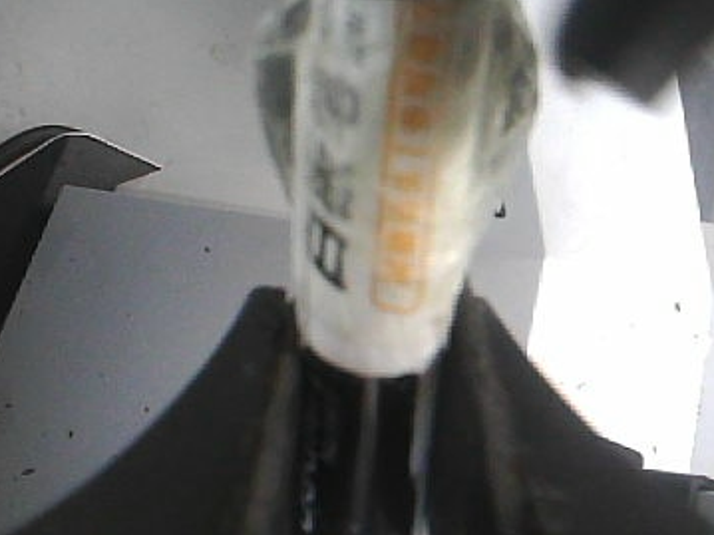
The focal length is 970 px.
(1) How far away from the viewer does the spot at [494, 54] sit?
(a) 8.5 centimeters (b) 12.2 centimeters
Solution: (a) 8.5 centimeters
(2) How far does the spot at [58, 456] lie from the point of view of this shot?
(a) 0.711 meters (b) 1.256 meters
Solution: (a) 0.711 meters
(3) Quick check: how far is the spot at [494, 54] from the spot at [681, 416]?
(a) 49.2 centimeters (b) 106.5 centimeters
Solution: (a) 49.2 centimeters
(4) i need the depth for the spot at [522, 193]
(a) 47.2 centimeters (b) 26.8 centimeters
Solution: (a) 47.2 centimeters
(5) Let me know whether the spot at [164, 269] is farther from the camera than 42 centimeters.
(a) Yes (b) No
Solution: (a) Yes
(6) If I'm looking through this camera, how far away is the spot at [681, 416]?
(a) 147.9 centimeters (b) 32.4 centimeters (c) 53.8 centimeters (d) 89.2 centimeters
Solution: (c) 53.8 centimeters
